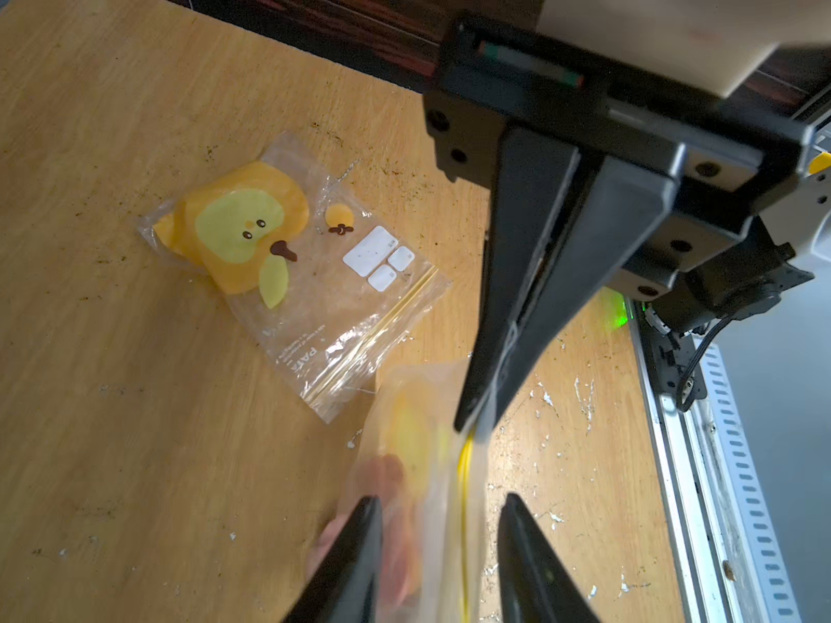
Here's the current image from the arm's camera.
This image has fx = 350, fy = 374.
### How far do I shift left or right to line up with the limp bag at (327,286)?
Left 3.9 inches

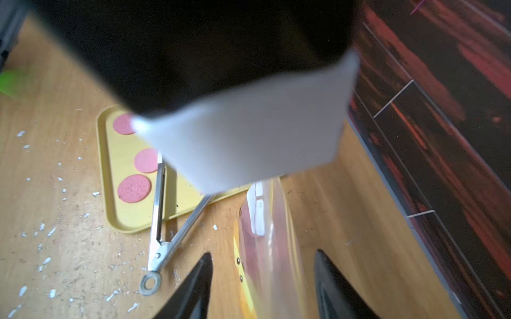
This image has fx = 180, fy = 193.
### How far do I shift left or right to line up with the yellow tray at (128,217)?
Left 7.5 inches

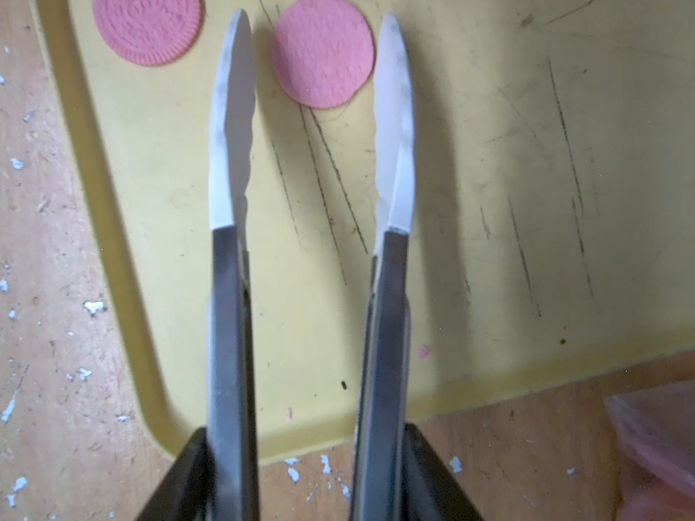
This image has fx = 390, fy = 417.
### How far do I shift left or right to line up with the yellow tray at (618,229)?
Right 5.8 inches

